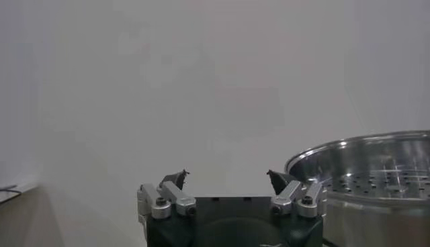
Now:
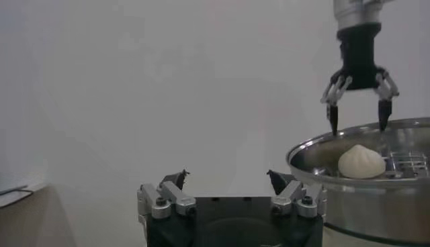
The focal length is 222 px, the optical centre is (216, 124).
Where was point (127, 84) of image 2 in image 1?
[124, 84]
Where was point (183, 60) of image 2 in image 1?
[182, 62]
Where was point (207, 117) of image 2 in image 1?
[205, 121]
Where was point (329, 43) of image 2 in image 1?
[333, 50]
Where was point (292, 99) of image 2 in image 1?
[293, 105]
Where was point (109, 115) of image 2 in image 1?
[104, 115]
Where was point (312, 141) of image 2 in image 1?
[312, 151]
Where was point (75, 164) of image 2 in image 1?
[68, 165]
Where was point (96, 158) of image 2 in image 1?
[89, 160]
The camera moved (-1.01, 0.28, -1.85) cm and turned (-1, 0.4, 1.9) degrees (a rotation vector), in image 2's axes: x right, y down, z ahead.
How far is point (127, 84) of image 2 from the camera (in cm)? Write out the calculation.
In image 1: (124, 84)
Lens distortion: small
Corrected for the turn = (124, 84) rotated by (1, -0.4, -1.9) degrees = (121, 83)
Shift in x = 121 - 127 = -6 px, too small to triangulate
Depth by eye: about 59.8 cm
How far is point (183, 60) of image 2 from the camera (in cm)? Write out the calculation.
In image 1: (182, 62)
Lens distortion: small
Corrected for the turn = (182, 62) rotated by (1, -0.4, -1.9) degrees = (178, 59)
Shift in x = 178 - 183 = -5 px, too small to triangulate
Depth by eye: about 59.1 cm
